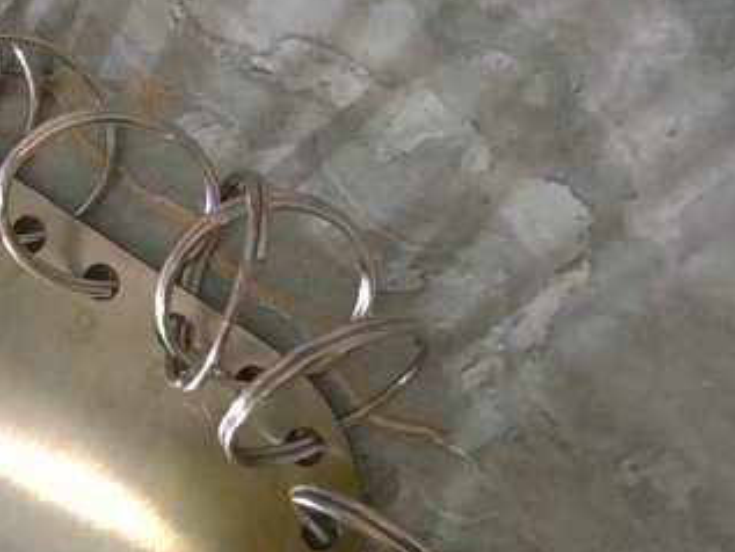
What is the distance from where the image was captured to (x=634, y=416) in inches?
3.73

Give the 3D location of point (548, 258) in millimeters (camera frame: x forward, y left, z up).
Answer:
(95, -18, 2)

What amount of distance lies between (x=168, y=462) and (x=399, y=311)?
0.031m

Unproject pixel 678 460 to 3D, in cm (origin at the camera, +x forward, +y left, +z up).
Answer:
(9.4, -3.1, -1.9)

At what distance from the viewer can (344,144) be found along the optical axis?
0.097 meters

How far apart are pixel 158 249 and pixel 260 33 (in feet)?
0.085

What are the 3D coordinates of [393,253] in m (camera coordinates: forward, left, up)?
(0.097, -0.002, 0.002)

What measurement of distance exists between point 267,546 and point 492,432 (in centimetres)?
2.7

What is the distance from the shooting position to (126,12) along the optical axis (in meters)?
0.100

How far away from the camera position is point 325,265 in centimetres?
9.8

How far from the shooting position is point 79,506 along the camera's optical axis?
101 mm

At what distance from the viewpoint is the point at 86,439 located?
101 mm

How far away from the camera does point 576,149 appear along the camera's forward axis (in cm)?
9.5

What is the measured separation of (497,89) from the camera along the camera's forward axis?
0.313 ft

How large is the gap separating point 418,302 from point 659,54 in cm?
3.4

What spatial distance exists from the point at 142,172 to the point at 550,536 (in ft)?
0.193

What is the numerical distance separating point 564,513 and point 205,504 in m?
0.039

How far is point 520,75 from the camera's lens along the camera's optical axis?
9.5 centimetres
